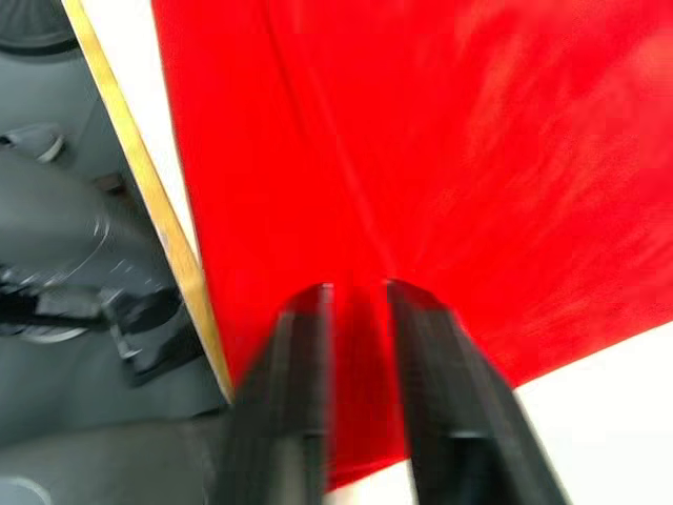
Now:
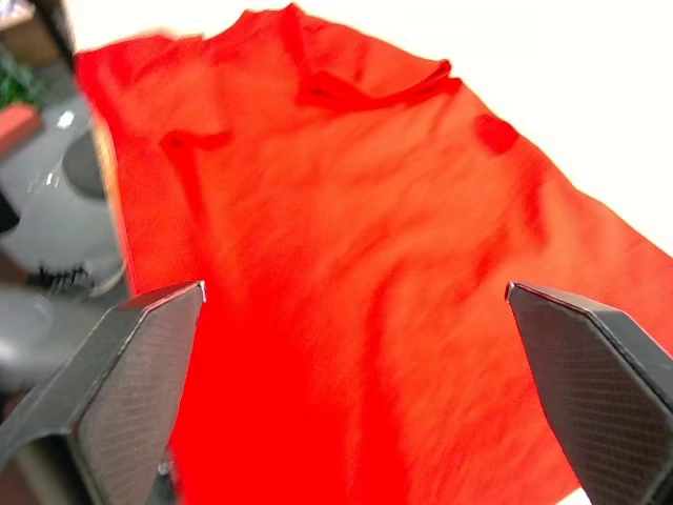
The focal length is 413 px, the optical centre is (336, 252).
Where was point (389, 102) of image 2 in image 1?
out of view
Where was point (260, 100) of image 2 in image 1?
out of view
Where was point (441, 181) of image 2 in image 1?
out of view
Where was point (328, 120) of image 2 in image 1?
out of view
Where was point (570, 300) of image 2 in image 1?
on the gripper
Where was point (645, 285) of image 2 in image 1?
out of view
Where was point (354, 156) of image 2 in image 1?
out of view
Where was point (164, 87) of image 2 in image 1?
out of view
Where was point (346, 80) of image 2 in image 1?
out of view
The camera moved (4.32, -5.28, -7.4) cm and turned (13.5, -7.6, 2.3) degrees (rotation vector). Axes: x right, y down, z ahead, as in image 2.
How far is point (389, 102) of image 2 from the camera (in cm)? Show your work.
Same point in image 1: out of view, so can't triangulate
Depth ≈ 31.8 cm
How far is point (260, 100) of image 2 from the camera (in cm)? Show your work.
Same point in image 1: out of view, so can't triangulate
Depth ≈ 31.9 cm
